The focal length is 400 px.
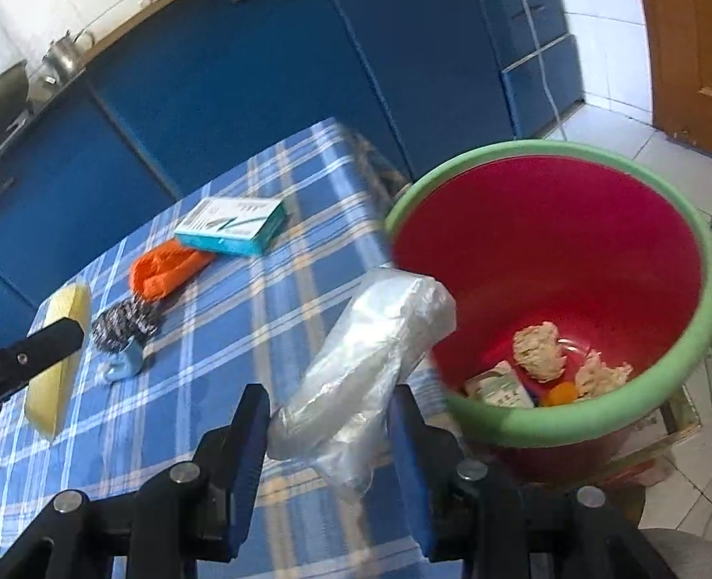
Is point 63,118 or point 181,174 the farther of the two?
point 181,174

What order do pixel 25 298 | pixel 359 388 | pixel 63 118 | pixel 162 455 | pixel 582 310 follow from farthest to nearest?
pixel 25 298
pixel 63 118
pixel 582 310
pixel 162 455
pixel 359 388

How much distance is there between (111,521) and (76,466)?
0.928 ft

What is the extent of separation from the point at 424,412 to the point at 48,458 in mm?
350

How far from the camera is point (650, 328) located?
300 millimetres

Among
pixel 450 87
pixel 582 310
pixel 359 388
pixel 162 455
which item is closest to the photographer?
pixel 359 388

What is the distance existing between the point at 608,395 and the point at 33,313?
2.965 feet

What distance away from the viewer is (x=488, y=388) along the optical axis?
0.391m

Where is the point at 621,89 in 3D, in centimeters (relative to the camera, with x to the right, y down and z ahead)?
(86.9, -64.0, 97.2)

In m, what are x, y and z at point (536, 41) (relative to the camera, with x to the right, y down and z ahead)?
(0.531, -0.709, 0.914)

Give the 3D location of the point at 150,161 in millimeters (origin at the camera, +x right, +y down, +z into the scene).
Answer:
(-366, -233, 632)

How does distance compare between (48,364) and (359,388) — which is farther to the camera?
(48,364)

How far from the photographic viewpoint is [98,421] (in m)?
0.274

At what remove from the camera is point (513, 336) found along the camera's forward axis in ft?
1.431

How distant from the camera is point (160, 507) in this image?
0.060 metres

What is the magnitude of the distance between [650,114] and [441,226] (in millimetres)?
1170

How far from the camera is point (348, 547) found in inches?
5.81

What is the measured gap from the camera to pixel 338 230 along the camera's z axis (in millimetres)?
289

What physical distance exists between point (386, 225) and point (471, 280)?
129mm

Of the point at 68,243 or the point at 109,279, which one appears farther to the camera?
the point at 68,243

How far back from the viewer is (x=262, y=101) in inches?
26.84

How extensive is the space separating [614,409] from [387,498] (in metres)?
0.111

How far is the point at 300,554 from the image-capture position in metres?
0.152
